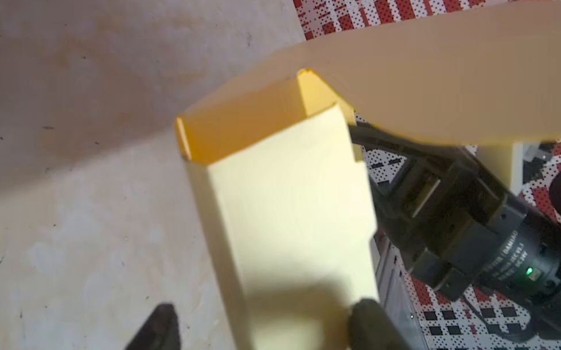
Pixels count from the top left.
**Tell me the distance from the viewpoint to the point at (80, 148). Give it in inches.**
About 9.9 in

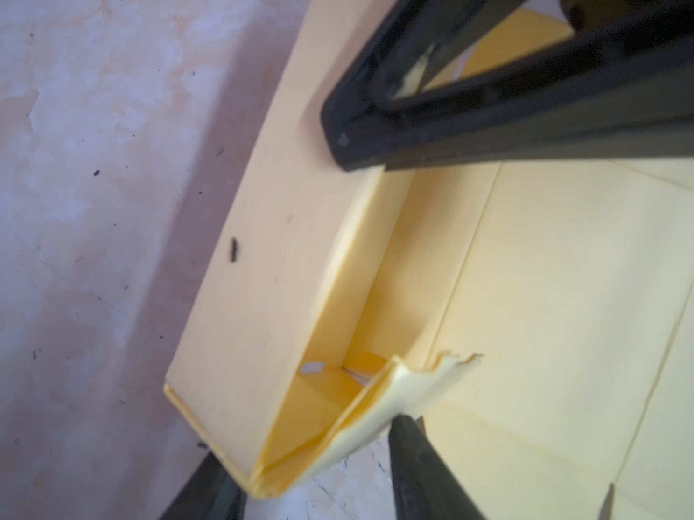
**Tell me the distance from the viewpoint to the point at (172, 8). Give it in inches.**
About 8.2 in

